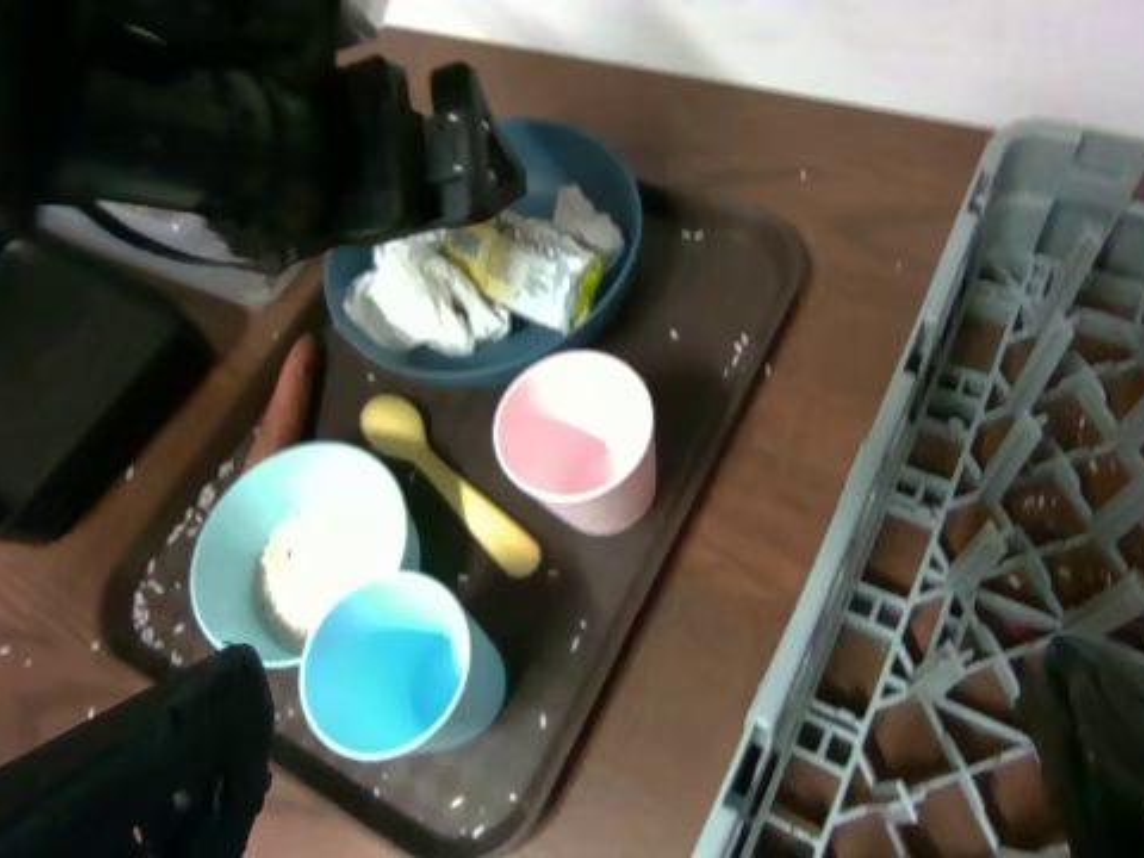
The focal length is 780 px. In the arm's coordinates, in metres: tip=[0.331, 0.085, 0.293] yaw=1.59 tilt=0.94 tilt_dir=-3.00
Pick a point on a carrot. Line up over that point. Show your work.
Carrot: at (280, 427)
Spot straight below the gripper: (736, 801)
Gap right in the image ≈ -0.269 m
Gap up in the image ≈ 0.208 m
Image right, in the arm's axes = (cos(yaw), sin(yaw)) = (cos(1.59), sin(1.59)) = (-0.019, 1.000)
Image up, in the arm's axes = (-sin(yaw), cos(yaw)) = (-1.000, -0.019)
Move = gap right · image right + gap up · image up = -0.269 · (-0.019, 1.000) + 0.208 · (-1.000, -0.019) = (-0.203, -0.273) m
Goal = tip + move = (0.331, 0.085) + (-0.203, -0.273) = (0.128, -0.188) m
Distance to move = √((-0.203)² + (-0.273)²) = 0.340 m
Lined up already (within 0.02 m)? 0.340 ≥ 0.02, so no
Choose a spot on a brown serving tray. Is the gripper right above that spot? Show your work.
Brown serving tray: at (456, 801)
Spot straight below the gripper: (736, 801)
Gap right in the image ≈ -0.141 m
Gap up in the image ≈ 0.004 m
Image right, in the arm's axes = (cos(yaw), sin(yaw)) = (cos(1.59), sin(1.59)) = (-0.019, 1.000)
Image up, in the arm's axes = (-sin(yaw), cos(yaw)) = (-1.000, -0.019)
Move = gap right · image right + gap up · image up = -0.141 · (-0.019, 1.000) + 0.004 · (-1.000, -0.019) = (-0.001, -0.141) m
Goal = tip + move = (0.331, 0.085) + (-0.001, -0.141) = (0.330, -0.056) m
Distance to move = √((-0.001)² + (-0.141)²) = 0.141 m
Lined up (within 0.02 m)? 0.141 ≥ 0.02, so no
